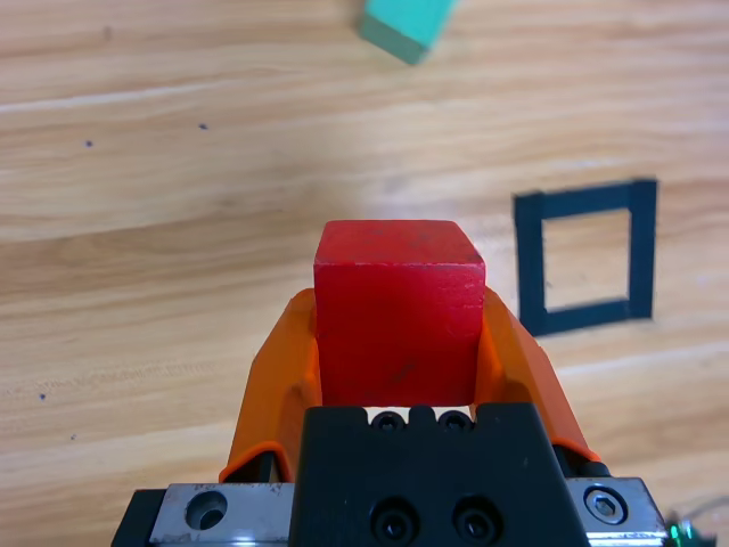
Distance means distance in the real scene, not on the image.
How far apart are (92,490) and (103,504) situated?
1.3 centimetres

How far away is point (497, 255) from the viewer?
30.2 cm

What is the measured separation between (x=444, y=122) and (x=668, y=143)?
15.4cm

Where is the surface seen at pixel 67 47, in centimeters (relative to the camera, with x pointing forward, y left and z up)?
(25.1, 16.8, 13.0)

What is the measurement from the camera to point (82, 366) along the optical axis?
11.52 inches

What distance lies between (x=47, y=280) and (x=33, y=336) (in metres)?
0.039

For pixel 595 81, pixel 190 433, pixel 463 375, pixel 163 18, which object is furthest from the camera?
pixel 190 433

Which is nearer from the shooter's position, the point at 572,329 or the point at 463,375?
the point at 463,375

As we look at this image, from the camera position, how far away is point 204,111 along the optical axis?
0.872ft

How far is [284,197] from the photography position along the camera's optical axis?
0.281 meters

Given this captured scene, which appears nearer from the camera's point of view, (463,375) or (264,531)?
(264,531)

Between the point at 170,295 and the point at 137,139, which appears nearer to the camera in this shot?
the point at 137,139

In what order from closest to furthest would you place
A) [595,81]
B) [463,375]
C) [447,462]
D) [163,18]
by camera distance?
[447,462] → [463,375] → [163,18] → [595,81]

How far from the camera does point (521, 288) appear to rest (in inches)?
12.18

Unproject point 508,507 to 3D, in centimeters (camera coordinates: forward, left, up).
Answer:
(6.3, -2.1, -3.3)

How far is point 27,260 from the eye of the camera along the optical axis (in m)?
0.275

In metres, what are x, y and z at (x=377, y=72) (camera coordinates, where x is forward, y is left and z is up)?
(0.270, -0.009, 0.124)

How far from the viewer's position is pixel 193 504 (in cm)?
7.6

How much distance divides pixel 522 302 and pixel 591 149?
111 millimetres

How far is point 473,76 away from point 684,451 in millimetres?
332

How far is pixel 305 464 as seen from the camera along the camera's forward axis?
0.232ft

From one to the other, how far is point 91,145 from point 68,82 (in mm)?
36

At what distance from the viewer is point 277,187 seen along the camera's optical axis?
27.9 cm
